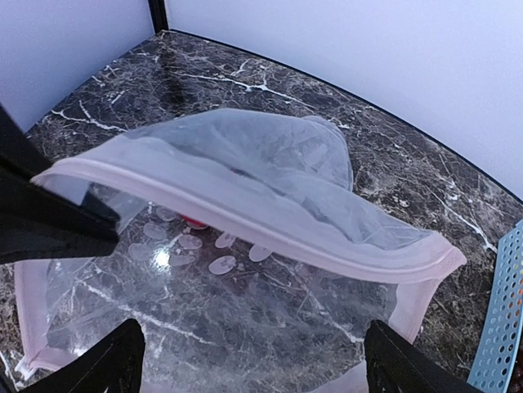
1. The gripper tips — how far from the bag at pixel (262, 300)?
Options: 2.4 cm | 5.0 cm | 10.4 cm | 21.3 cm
21.3 cm
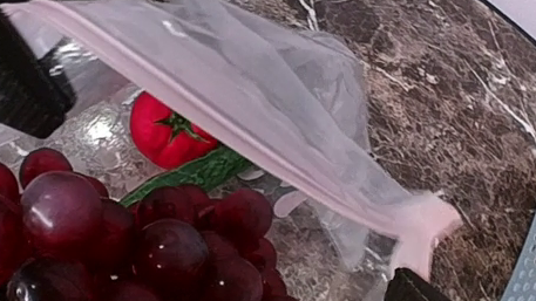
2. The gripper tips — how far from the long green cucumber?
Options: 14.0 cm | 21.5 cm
21.5 cm
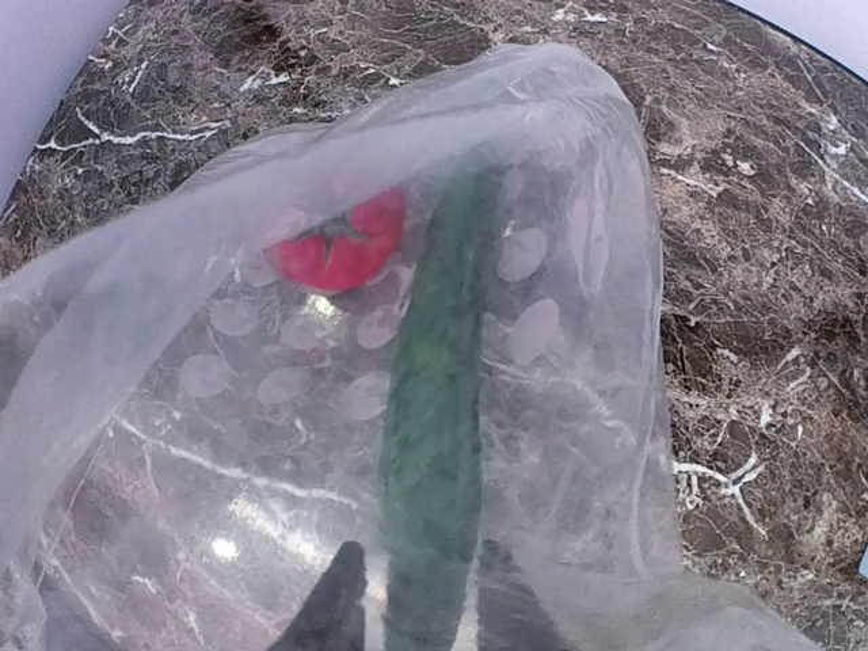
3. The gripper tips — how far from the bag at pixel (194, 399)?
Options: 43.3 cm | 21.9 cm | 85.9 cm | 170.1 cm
21.9 cm
